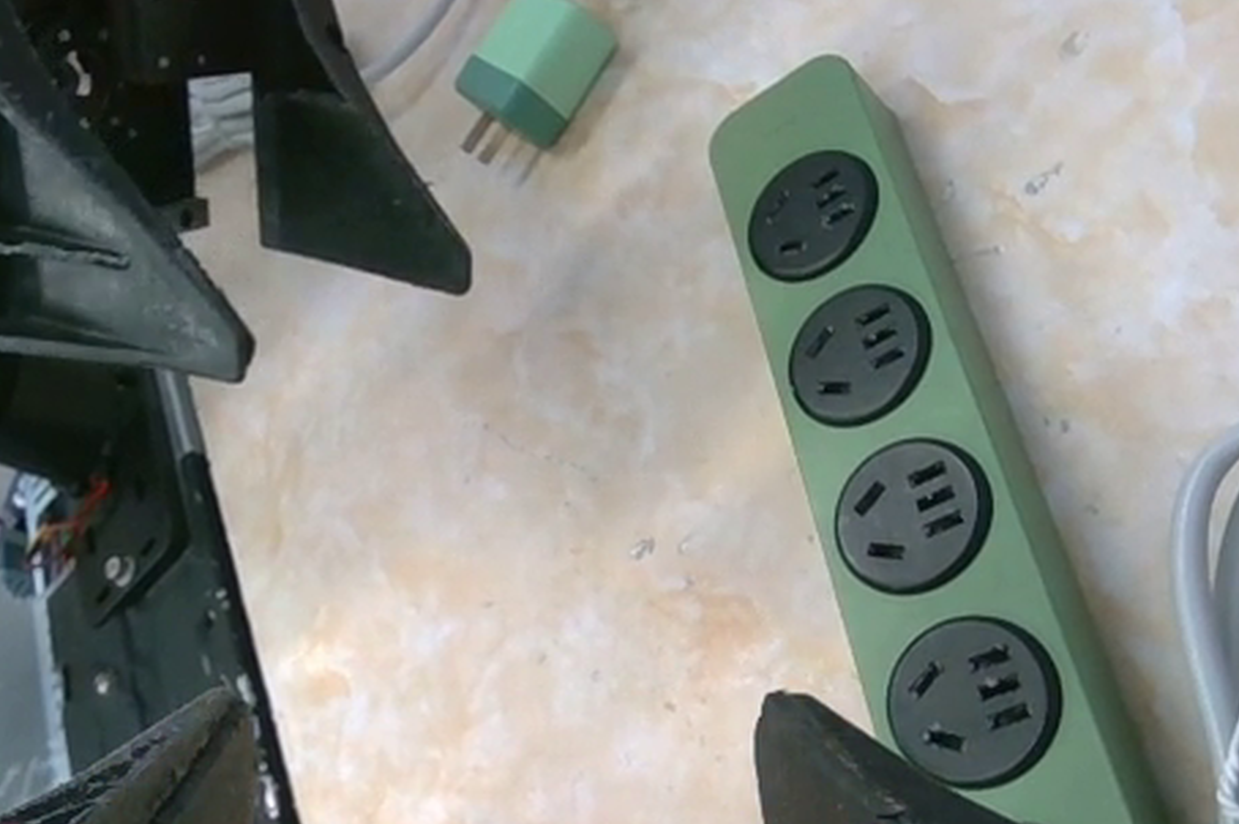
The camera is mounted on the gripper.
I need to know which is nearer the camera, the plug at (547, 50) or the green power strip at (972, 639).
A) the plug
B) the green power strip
B) the green power strip
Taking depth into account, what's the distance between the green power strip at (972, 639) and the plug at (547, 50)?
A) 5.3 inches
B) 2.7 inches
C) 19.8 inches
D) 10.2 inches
D) 10.2 inches
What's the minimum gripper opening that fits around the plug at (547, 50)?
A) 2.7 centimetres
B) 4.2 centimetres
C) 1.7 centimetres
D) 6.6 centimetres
B) 4.2 centimetres
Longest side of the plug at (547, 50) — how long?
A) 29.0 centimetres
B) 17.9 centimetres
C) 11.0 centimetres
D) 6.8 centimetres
D) 6.8 centimetres
